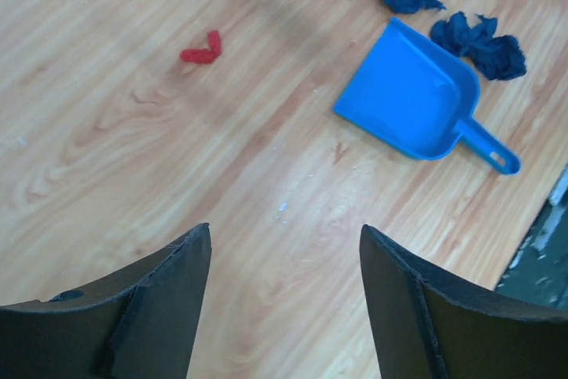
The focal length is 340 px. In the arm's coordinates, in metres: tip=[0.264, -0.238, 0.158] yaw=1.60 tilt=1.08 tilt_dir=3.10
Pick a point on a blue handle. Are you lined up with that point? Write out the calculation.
Blue handle: at (480, 140)
Spot straight below the gripper: (260, 244)
Error right in the image ≈ 0.210 m
Error up in the image ≈ 0.103 m
Image right, in the arm's axes = (cos(yaw), sin(yaw)) = (cos(1.60), sin(1.60)) = (-0.029, 1.000)
Image up, in the arm's axes = (-sin(yaw), cos(yaw)) = (-1.000, -0.029)
Move = error right · image right + error up · image up = 0.210 · (-0.029, 1.000) + 0.103 · (-1.000, -0.029) = (-0.109, 0.207) m
Goal = tip + move = (0.264, -0.238) + (-0.109, 0.207) = (0.155, -0.031) m
Length of the move = √((-0.109)² + 0.207²) = 0.234 m
Lined up (within 0.02 m)? 0.234 ≥ 0.02, so no
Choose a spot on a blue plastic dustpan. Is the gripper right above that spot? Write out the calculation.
Blue plastic dustpan: at (408, 99)
Spot straight below the gripper: (260, 244)
Error right in the image ≈ 0.143 m
Error up in the image ≈ 0.145 m
Image right, in the arm's axes = (cos(yaw), sin(yaw)) = (cos(1.60), sin(1.60)) = (-0.029, 1.000)
Image up, in the arm's axes = (-sin(yaw), cos(yaw)) = (-1.000, -0.029)
Move = error right · image right + error up · image up = 0.143 · (-0.029, 1.000) + 0.145 · (-1.000, -0.029) = (-0.149, 0.139) m
Goal = tip + move = (0.264, -0.238) + (-0.149, 0.139) = (0.115, -0.099) m
Length of the move = √((-0.149)² + 0.139²) = 0.204 m
Lined up (within 0.02 m)? 0.204 ≥ 0.02, so no
